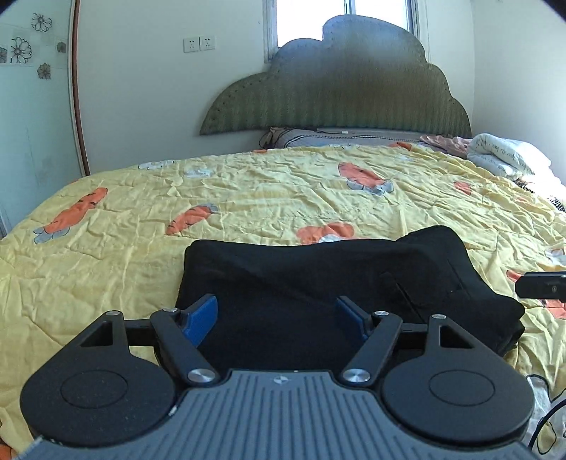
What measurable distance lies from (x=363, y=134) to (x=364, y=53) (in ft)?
1.91

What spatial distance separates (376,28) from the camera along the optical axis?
46.62 inches

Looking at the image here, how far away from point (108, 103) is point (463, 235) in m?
1.64

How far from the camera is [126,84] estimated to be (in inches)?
42.92

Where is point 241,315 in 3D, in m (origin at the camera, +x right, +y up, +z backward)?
(-0.029, -0.060, -0.194)

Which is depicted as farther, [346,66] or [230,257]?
[346,66]

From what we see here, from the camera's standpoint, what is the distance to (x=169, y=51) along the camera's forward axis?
1071mm

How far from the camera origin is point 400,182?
485 mm

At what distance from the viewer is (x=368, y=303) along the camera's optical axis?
209mm

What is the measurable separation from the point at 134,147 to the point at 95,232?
3.947ft

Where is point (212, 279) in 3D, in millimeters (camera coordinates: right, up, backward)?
(-56, -35, -215)

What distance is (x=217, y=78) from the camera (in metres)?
1.22

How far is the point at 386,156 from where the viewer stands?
0.71 metres

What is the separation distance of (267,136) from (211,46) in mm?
617

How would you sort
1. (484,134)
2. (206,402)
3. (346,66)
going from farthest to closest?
(346,66) → (484,134) → (206,402)

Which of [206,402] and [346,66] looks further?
[346,66]

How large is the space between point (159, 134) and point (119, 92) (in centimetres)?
36.8

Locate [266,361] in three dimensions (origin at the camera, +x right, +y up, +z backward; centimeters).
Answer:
(-0.8, -8.2, -16.1)

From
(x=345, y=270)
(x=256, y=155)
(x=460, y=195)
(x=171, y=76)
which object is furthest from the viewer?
(x=171, y=76)

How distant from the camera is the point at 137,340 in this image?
0.09 m

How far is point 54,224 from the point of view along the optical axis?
0.35 m

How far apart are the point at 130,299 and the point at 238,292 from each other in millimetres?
111

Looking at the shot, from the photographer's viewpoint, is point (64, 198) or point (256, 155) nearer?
point (64, 198)
